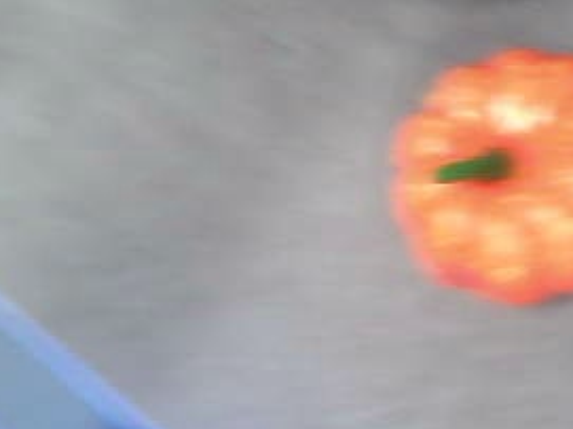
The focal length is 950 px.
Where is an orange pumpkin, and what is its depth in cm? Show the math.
Position in the image: (529, 191)
Opposite edges: (530, 49), (530, 303)
Size in the image = 303 − 49 = 254 px
Physical size ≈ 8.0 cm
Distance = focal length × physical size ÷ size in the image = 950 × 8.0 ÷ 254 = 29.9 cm
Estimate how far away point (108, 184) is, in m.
0.39
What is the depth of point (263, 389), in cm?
34.7
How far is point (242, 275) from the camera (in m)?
0.36
